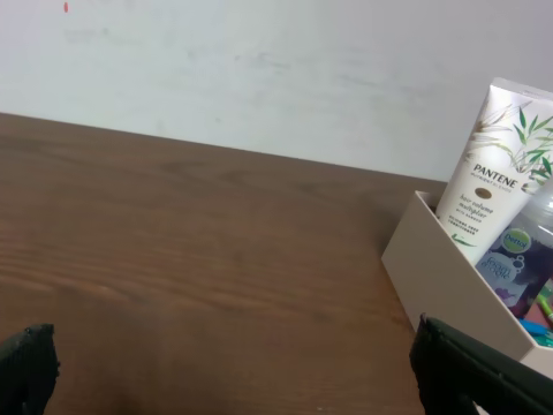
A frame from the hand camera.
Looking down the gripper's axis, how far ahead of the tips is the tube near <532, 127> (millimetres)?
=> about 210 millimetres
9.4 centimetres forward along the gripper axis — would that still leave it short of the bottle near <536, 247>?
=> yep
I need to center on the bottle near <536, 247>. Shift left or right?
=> right
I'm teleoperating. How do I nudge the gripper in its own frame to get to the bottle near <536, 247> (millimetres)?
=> right 277 millimetres, down 105 millimetres, forward 213 millimetres
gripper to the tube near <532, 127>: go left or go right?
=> right
